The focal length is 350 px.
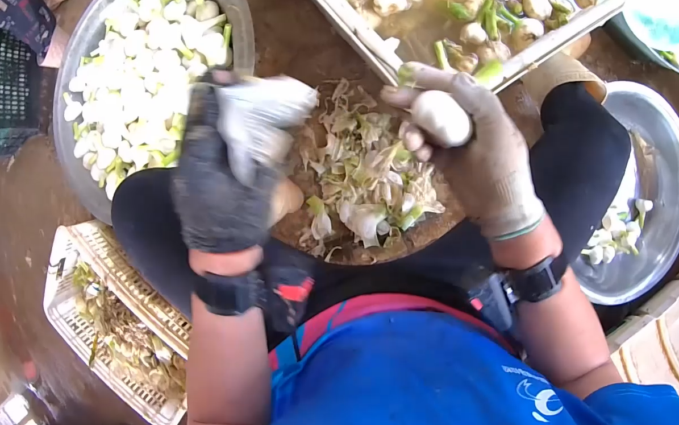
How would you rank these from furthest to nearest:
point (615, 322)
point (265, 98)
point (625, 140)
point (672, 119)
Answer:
point (615, 322) > point (672, 119) > point (625, 140) > point (265, 98)

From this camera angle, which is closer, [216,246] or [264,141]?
[264,141]

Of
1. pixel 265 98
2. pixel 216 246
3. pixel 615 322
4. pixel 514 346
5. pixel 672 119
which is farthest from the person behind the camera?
pixel 615 322

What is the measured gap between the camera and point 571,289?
0.259 meters

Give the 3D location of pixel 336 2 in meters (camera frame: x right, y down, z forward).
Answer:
(-0.014, -0.301, 0.436)

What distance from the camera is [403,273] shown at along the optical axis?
0.431 meters

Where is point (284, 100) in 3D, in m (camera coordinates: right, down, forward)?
(-0.037, -0.071, 0.213)

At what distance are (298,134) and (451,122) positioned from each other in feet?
2.112

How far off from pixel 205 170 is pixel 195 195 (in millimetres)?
19

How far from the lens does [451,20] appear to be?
1.600ft

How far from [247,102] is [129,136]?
699mm

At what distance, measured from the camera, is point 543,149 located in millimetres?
434

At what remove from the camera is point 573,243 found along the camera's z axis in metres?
0.380

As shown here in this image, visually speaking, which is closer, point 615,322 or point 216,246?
point 216,246

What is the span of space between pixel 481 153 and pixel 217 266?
0.217 m

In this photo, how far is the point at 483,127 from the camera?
0.787ft

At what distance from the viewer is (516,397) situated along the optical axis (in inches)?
7.45

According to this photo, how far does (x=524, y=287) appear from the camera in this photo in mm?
267

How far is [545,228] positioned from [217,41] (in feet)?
2.291

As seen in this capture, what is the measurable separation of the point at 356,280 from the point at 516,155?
0.840 ft

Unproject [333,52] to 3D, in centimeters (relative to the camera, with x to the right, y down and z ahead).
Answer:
(-2.5, -39.2, 79.3)

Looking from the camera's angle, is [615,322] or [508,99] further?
[615,322]

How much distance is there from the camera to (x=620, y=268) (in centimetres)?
78.3
